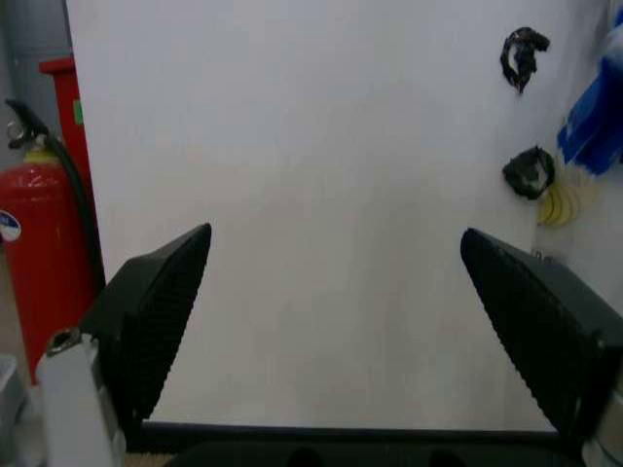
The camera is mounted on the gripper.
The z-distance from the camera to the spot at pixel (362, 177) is 50.0 cm.
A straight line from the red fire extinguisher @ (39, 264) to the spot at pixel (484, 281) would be 66.0 cm long.
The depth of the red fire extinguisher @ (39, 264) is 52.5 cm.
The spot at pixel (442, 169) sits 49.1 cm from the camera.
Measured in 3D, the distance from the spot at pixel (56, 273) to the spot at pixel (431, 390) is 66.1 cm.
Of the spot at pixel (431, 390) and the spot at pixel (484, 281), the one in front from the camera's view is the spot at pixel (484, 281).
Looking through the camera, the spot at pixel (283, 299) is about 54.0 cm away.
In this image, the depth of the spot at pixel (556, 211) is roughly 46.7 cm.
